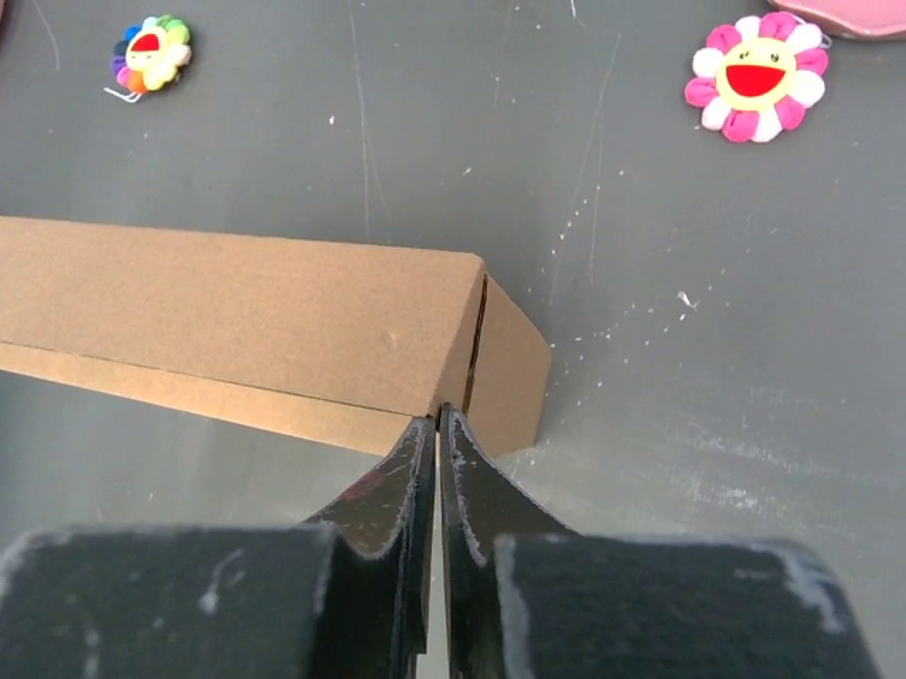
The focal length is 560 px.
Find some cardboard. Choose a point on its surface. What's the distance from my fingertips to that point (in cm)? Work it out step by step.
Where the fingertips would meet: at (439, 419), depth ≈ 14.9 cm
Cardboard: at (326, 343), depth ≈ 17.2 cm
Ahead = object depth − fingertip depth = 17.2 − 14.9 = 2.3 cm
Right of the fingertips ≈ -3.5 cm
Down from the fingertips ≈ -2.1 cm
Straight-line distance = √(ahead² + right² + down²) = √(2.3² + (-3.5)² + (-2.1)²) = 4.7 cm
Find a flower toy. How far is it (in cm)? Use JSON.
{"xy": [152, 50], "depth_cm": 43.0}
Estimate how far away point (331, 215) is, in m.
0.393
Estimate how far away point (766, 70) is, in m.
0.306
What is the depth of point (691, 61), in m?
0.336
